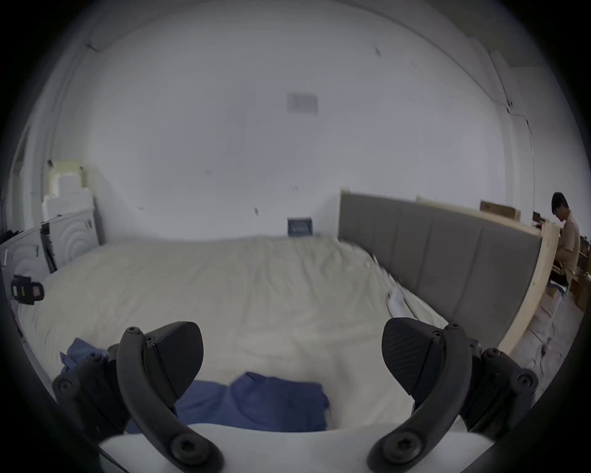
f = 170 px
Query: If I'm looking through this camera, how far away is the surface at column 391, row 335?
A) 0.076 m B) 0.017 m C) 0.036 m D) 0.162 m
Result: A
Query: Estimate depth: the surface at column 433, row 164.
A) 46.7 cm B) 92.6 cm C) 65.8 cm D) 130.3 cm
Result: D
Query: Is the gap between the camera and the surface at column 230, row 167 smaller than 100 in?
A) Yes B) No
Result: A
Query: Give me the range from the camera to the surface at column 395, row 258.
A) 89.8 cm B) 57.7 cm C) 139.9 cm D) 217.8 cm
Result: B
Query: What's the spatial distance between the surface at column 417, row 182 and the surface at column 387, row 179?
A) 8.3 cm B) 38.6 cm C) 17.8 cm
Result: B
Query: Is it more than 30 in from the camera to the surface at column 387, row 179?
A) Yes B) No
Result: A
